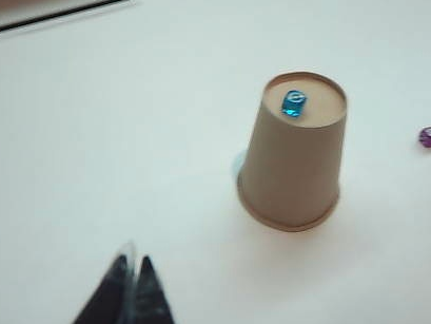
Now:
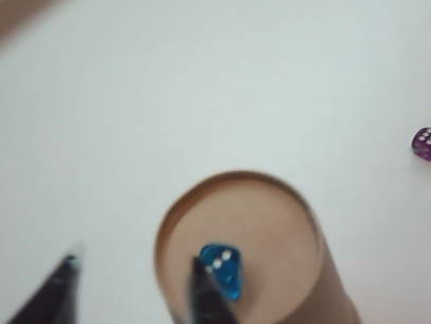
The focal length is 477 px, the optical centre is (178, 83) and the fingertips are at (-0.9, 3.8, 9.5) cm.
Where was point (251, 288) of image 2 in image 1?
[303, 116]
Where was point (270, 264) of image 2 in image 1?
[316, 113]
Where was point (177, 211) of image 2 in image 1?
[284, 78]
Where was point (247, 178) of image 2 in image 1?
[322, 81]
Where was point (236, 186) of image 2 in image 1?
[315, 82]
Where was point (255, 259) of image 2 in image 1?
[310, 108]
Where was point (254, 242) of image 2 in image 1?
[313, 103]
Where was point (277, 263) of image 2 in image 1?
[320, 113]
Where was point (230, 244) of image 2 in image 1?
[304, 94]
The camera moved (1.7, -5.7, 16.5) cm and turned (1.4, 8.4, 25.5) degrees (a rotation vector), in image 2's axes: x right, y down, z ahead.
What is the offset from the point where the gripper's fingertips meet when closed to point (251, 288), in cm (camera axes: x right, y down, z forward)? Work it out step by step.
Match in image 1: (303, 116)
Lens distortion: small
Without the rotation = (303, 116) rotated by (-1.4, -8.4, -25.5) degrees = (237, 86)
Shift in y = 86 - 288 = -202 px
Pixels from centre = 86 - 83 = 3 px
Depth = (focal length · move down - pixels from centre · move ahead) / shift = (477 · (-5.7) - 3 · 16.5) / (-202) = (-2718.9 - 49.5) / (-202) = -2768.4 / (-202) = 13.7 cm
Right of the camera = (x - centre x) · depth / focal length = (251 - 178) · 13.7 / 477 = 2.1 cm
Down from the camera = (y - centre y) · depth / focal length = (288 - 83) · 13.7 / 477 = 5.9 cm
From the fingertips = (right, down, depth) - fingertips = (2.1, 5.9, 13.7) - (-0.9, 3.8, 9.5) = (3.0, 2.1, 4.2) cm
Between the fingers? no
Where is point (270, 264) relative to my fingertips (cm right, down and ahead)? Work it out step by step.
Match in image 1: (316, 113)
Lens distortion: small
Without the rotation = (316, 113) rotated by (-1.4, -8.4, -25.5) degrees = (247, 78)
Shift in y = 78 - 264 = -186 px
Pixels from centre = 78 - 83 = -5 px
Depth = (focal length · move down - pixels from centre · move ahead) / shift = (477 · (-5.7) - (-5) · 16.5) / (-186) = (-2718.9 - (-82.5)) / (-186) = -2636.4 / (-186) = 14.2 cm
Right of the camera = (x - centre x) · depth / focal length = (270 - 178) · 14.2 / 477 = 2.7 cm
Down from the camera = (y - centre y) · depth / focal length = (264 - 83) · 14.2 / 477 = 5.4 cm
From the fingertips = (right, down, depth) - fingertips = (2.7, 5.4, 14.2) - (-0.9, 3.8, 9.5) = (3.6, 1.6, 4.7) cm
Between the fingers? no
